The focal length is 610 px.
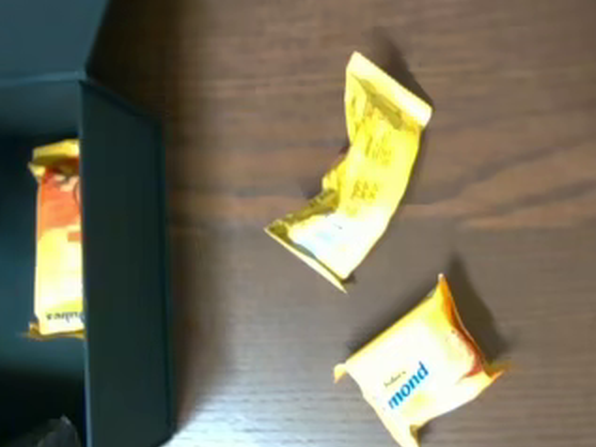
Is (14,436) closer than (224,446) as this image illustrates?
No

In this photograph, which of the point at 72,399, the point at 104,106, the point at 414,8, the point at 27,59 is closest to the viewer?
the point at 27,59

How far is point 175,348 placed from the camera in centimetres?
35.0

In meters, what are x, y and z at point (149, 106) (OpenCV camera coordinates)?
(-0.084, -0.067, 0.366)

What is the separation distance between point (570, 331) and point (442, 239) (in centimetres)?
8.3

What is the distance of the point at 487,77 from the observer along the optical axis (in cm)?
32.5

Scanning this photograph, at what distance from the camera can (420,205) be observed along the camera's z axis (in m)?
0.33

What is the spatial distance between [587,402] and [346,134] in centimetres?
19.3

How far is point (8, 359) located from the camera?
1.211 ft

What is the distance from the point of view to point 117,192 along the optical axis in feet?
1.04

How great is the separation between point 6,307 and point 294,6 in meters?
0.24

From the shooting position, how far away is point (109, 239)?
30.7cm

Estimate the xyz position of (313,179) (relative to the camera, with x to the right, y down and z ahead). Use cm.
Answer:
(0.9, -2.4, 34.1)

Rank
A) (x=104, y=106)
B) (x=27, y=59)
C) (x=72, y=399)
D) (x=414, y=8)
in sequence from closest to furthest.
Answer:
(x=27, y=59) → (x=104, y=106) → (x=414, y=8) → (x=72, y=399)

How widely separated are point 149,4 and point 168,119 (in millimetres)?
69

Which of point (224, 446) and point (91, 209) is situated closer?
point (91, 209)

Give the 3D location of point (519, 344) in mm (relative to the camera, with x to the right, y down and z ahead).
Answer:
(117, 64, 310)

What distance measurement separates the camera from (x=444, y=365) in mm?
292

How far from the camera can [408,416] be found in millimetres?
295

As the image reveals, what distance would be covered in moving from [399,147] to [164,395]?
184mm

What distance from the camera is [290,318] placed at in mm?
338

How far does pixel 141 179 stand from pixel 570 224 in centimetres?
23.1

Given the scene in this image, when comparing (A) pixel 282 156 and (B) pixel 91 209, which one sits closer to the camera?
(B) pixel 91 209
